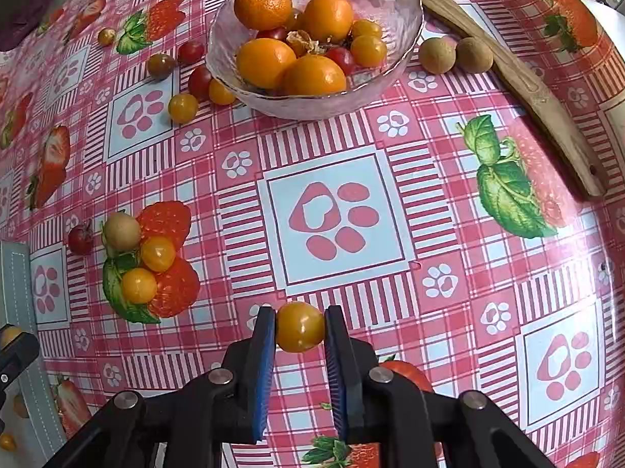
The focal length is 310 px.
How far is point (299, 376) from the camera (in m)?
0.160
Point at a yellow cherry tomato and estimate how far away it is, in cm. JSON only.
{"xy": [300, 326], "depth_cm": 11.3}
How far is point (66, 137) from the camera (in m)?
0.232
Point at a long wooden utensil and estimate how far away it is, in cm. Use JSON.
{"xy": [508, 69], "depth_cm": 15.2}
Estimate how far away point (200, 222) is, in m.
0.185
